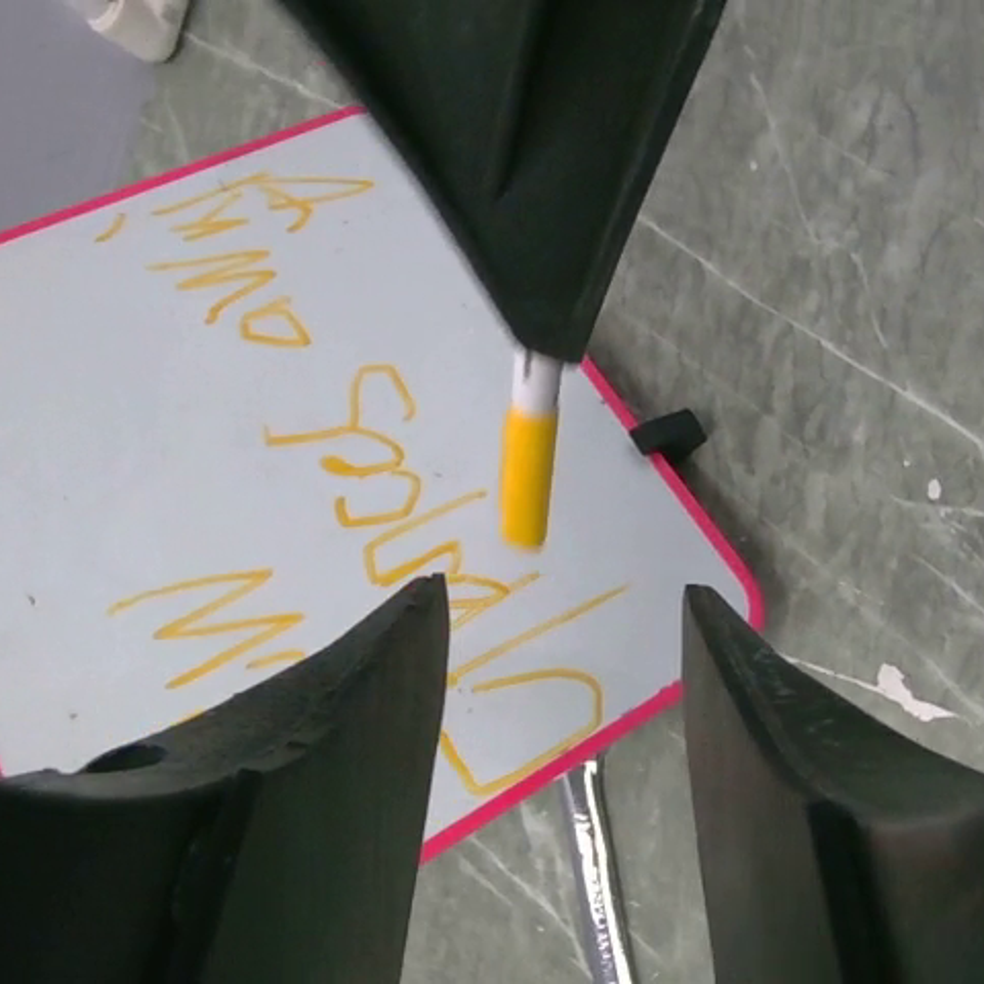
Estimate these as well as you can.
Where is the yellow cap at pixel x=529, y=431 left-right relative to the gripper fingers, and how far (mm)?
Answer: left 10 mm
